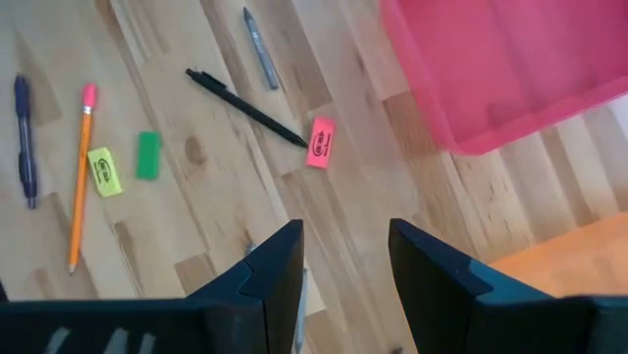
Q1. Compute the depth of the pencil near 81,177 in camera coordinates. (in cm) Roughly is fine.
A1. The pencil near 81,177 sits about 33 cm away.

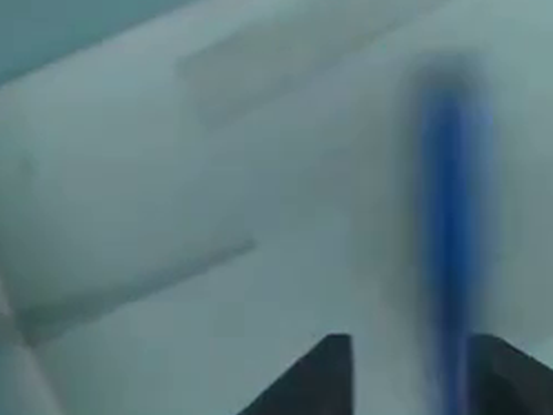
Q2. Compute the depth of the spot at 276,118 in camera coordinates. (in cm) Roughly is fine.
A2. The spot at 276,118 sits about 16 cm away.

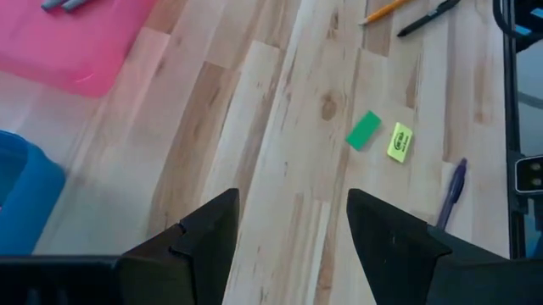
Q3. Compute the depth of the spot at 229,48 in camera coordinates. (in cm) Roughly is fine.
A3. The spot at 229,48 sits about 32 cm away.

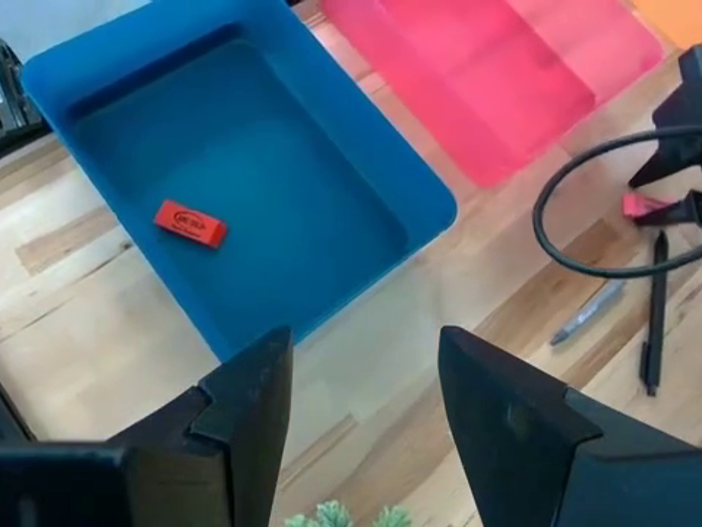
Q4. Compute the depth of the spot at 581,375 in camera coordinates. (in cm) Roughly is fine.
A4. The spot at 581,375 sits about 37 cm away.

